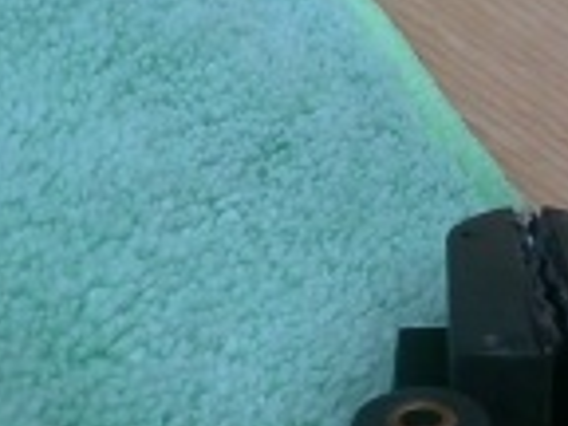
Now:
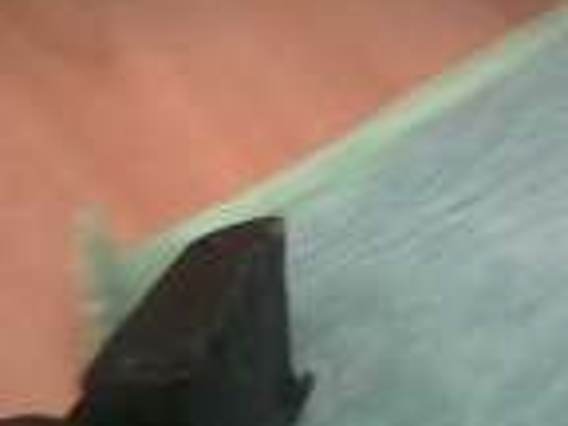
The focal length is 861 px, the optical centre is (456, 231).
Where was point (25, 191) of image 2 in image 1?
out of view
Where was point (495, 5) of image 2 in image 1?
out of view
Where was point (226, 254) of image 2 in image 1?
on the gripper
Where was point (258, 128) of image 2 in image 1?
out of view
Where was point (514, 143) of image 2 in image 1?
out of view
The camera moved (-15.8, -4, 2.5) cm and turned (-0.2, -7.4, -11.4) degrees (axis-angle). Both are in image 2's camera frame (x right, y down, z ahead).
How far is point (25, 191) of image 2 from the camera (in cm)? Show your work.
In image 1: out of view, so can't triangulate
Depth ≈ 12.2 cm
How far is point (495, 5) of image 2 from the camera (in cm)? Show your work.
In image 1: out of view, so can't triangulate
Depth ≈ 13.9 cm
